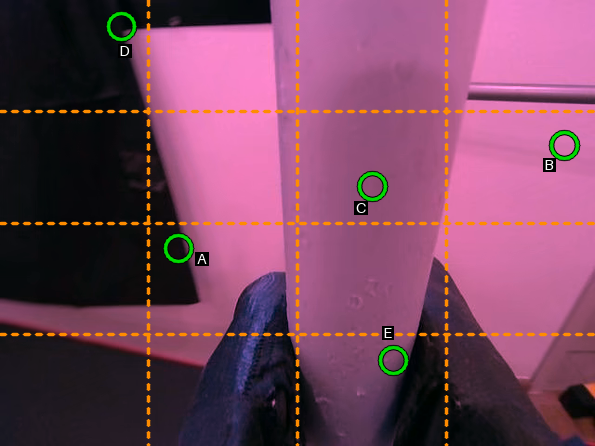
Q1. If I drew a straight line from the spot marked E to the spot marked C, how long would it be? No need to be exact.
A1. 0.03 meters.

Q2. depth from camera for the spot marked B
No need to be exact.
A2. 0.46 meters.

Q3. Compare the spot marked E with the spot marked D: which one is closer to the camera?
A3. The spot marked E.

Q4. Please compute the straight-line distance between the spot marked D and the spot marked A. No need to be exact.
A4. 0.28 meters.

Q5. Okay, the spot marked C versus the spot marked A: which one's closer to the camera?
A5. The spot marked C.

